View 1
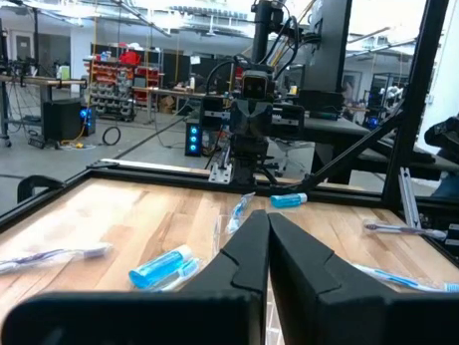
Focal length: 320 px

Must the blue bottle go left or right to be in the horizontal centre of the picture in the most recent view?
right
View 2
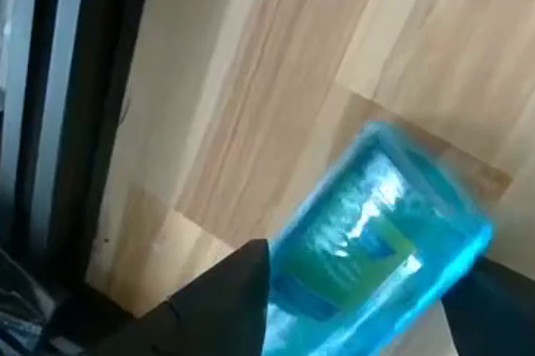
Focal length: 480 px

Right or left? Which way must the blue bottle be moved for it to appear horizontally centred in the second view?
left
